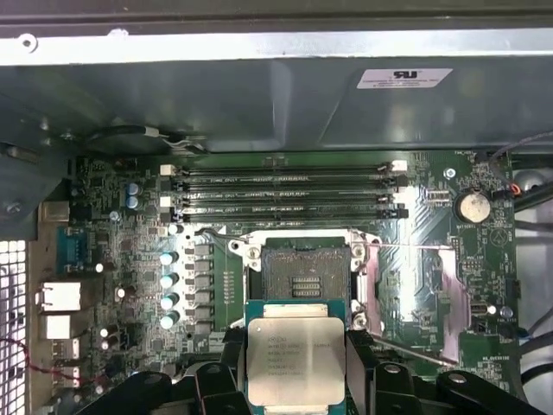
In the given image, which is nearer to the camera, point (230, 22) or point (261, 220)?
point (230, 22)

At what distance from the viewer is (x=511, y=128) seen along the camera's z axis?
0.192 m

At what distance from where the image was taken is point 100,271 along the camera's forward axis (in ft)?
0.729

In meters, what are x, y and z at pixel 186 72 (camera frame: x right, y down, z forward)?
(-0.031, -0.048, 0.117)

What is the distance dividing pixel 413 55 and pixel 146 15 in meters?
0.068

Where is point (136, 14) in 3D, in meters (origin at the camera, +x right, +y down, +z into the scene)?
(-0.035, -0.050, 0.085)

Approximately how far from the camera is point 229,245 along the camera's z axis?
232mm

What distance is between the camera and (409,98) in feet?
0.473

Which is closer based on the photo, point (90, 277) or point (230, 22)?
point (230, 22)

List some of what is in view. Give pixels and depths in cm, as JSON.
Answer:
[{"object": "small square silvery-topped cpu", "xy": [295, 356], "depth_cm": 14.5}, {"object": "empty black socket", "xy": [302, 272], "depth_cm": 22.8}, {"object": "green motherboard", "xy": [130, 260], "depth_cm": 23.4}]

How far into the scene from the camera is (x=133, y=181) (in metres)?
0.235

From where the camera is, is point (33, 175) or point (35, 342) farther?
point (35, 342)

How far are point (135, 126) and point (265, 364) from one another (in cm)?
13.7

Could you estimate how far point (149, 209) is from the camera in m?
0.235

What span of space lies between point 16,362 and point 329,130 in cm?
21.8

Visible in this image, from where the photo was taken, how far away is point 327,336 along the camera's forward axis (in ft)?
0.475

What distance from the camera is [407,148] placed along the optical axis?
23.3 centimetres

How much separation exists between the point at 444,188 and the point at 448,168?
1.5 centimetres
